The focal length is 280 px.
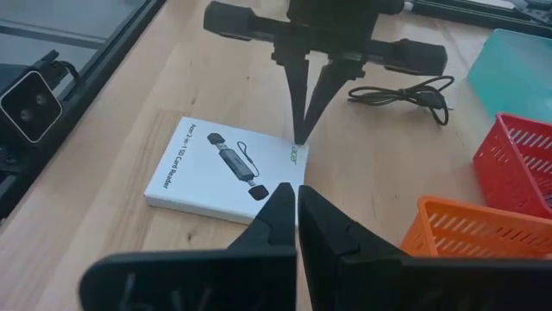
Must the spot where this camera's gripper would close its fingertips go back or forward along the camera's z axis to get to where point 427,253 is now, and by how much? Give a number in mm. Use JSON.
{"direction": "forward", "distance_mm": 56}

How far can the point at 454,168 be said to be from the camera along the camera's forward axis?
0.290 meters

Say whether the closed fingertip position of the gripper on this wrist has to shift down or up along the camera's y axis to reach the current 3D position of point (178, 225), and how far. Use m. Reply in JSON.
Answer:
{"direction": "down", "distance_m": 0.032}

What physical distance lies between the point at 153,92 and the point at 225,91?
7.5 centimetres

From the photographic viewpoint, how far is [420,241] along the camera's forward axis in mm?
177

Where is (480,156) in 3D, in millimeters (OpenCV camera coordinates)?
(210, 0, 283)

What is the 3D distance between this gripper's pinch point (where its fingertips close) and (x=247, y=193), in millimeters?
114

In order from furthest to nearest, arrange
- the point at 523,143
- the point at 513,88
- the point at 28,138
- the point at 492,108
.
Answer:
the point at 492,108 → the point at 513,88 → the point at 523,143 → the point at 28,138

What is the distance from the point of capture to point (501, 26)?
1.820ft

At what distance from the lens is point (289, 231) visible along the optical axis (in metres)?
0.068

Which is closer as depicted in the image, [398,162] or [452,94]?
[398,162]

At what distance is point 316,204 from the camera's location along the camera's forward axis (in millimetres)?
85

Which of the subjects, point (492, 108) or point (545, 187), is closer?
point (545, 187)

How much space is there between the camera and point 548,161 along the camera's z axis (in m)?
0.286

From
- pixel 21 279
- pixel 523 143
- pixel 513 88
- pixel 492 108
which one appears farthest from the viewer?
pixel 492 108

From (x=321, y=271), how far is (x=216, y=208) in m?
0.145

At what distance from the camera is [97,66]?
29.5cm

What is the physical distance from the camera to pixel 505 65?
13.48 inches

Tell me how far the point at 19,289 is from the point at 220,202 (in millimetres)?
127

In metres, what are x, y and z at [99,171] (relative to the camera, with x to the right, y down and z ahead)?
(-0.141, 0.012, 0.222)

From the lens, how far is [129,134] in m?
0.251

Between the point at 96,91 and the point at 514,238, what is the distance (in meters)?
0.384

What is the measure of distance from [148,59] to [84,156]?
5.89 inches

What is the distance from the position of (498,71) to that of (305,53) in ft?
0.966

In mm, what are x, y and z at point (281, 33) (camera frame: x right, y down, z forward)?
(5, -98, 221)

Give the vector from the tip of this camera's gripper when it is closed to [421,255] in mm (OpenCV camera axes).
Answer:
(82, 44, 66)

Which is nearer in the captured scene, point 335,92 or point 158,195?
point 158,195
